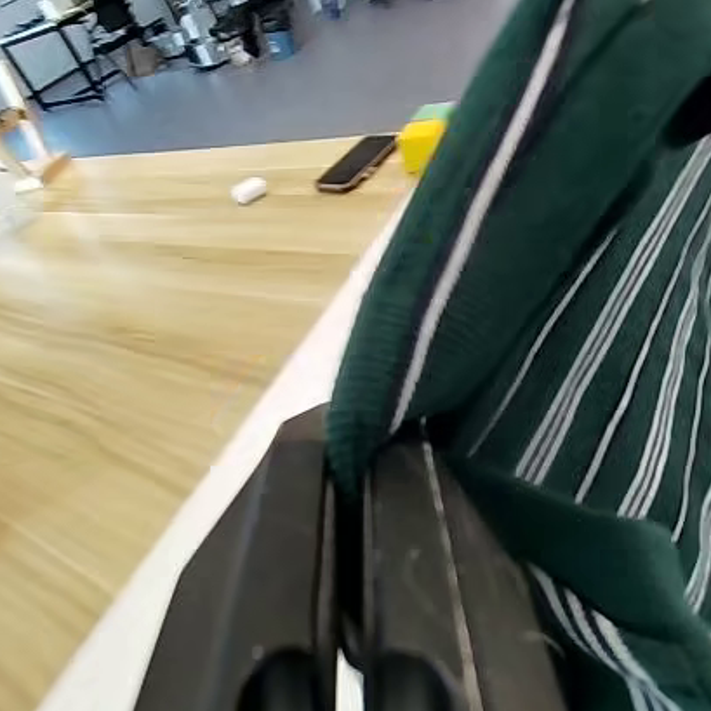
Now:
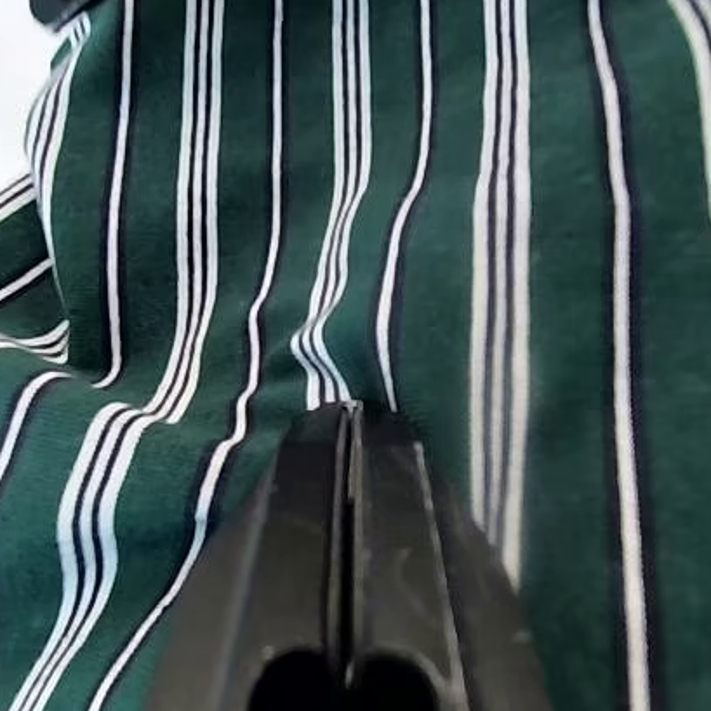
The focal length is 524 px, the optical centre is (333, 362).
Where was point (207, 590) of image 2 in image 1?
on the gripper
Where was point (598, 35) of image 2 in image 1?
out of view
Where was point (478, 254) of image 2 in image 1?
out of view
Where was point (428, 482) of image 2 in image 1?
on the gripper
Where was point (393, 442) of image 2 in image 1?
on the gripper
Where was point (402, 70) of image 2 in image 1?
out of view
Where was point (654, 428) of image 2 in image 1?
moved
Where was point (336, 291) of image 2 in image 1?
out of view
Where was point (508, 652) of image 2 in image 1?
on the gripper
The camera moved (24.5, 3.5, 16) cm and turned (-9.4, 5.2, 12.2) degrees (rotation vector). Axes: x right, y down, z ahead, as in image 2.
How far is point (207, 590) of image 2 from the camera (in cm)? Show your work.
Match in image 1: it moves with the camera, so can't triangulate
Depth ≈ 5.8 cm
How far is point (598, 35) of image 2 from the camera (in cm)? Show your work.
Match in image 1: out of view, so can't triangulate
Depth ≈ 10.8 cm
